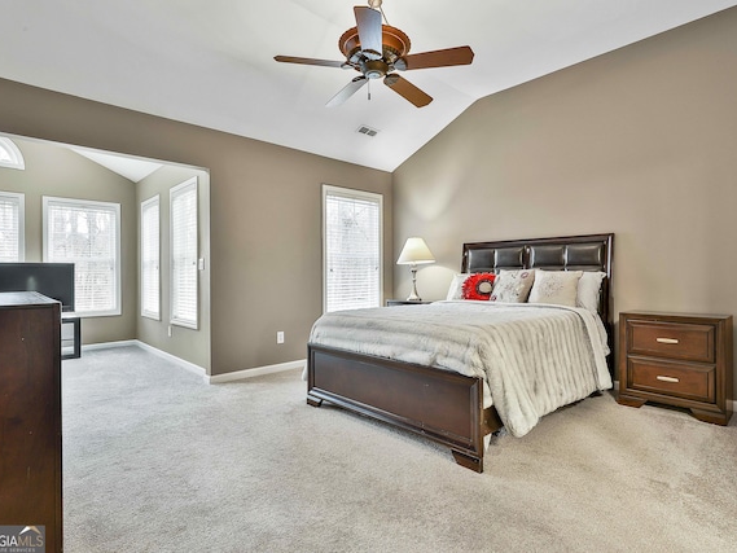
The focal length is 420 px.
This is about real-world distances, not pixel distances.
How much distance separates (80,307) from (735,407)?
745 cm

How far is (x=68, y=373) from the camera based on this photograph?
15.2ft

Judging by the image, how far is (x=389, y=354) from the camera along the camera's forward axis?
269cm

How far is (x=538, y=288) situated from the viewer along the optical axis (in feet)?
12.3

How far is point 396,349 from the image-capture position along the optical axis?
8.70 ft

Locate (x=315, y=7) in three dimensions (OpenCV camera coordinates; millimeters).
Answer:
(-378, -1932, 2991)

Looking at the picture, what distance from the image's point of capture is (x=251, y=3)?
2889 millimetres

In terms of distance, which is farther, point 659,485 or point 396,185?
point 396,185

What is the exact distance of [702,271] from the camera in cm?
324

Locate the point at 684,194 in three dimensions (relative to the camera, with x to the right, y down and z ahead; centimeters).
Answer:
(257, -66, 332)

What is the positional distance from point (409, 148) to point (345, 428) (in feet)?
12.4

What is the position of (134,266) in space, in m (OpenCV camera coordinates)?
(-3.57, -0.16, 6.41)

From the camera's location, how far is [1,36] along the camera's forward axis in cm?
284

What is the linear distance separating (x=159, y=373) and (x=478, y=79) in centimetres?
460

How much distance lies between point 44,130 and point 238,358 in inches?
99.3

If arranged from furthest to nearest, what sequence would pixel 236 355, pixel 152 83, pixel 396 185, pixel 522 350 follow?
pixel 396 185
pixel 236 355
pixel 152 83
pixel 522 350

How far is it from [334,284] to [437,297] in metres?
1.32

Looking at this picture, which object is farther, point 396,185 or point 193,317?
point 396,185

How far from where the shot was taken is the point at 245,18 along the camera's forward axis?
300cm

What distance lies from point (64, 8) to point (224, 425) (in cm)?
299

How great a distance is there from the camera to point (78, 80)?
128 inches

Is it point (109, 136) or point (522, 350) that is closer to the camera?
point (522, 350)

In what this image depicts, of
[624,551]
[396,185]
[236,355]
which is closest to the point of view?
[624,551]
